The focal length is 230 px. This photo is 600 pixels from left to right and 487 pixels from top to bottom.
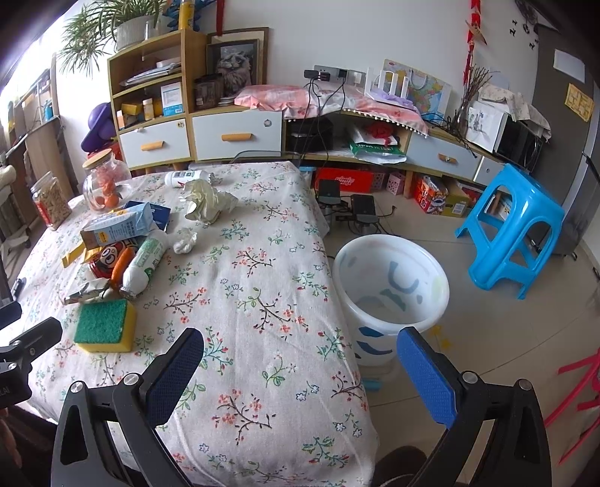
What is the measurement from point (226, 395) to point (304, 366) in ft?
0.275

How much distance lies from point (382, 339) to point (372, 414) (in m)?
0.293

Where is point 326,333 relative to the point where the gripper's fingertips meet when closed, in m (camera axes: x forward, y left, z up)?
(0.115, -0.027, -0.040)

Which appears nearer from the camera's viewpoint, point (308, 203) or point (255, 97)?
point (308, 203)

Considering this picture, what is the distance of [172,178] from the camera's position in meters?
0.425

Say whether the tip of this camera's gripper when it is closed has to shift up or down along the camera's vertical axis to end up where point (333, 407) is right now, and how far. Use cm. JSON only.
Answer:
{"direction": "down", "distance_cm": 9.8}

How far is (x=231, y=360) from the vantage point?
0.705 ft

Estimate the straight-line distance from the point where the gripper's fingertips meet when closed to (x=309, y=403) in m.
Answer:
0.111

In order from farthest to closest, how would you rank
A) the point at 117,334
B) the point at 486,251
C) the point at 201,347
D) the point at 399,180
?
the point at 399,180 → the point at 486,251 → the point at 117,334 → the point at 201,347

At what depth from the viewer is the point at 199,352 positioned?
0.100m

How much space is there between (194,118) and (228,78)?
32.6 centimetres

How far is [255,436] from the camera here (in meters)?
0.161

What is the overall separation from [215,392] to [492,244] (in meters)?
0.966

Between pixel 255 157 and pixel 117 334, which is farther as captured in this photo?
pixel 255 157

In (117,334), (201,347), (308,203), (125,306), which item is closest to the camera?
(201,347)

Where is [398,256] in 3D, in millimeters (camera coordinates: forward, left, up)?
(403, -180, 13)

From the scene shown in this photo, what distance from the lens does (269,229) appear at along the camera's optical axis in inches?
14.20

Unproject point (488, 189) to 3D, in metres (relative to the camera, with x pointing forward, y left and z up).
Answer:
(0.723, -0.812, 0.323)

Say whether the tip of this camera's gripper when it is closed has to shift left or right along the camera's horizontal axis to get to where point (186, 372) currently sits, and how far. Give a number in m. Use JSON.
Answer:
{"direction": "left", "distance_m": 0.052}

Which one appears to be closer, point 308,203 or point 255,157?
point 308,203

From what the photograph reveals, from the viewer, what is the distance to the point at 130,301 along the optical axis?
249mm

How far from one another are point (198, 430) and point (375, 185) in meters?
1.211

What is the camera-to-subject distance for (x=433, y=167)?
3.064 ft

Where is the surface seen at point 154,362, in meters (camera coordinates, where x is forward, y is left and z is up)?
(0.073, 0.059, -0.039)

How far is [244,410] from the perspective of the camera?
0.586 ft

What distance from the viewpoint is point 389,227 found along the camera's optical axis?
0.927 metres

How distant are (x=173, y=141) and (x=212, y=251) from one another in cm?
79.5
